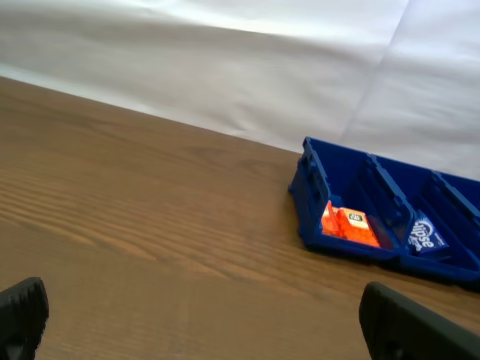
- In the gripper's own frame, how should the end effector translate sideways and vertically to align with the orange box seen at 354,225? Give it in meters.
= right: 0.171, down: 0.146
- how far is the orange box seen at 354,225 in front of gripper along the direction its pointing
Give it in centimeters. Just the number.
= 26.2
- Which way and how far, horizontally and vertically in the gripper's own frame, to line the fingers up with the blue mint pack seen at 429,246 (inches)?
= right: 10.1, down: 6.4
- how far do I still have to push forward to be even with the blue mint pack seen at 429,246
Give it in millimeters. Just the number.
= 247
